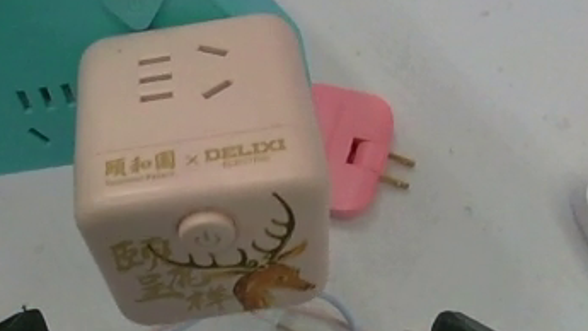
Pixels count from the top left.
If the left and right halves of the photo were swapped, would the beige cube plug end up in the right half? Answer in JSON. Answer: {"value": "yes"}
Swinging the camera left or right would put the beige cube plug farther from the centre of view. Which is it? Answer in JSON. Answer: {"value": "right"}
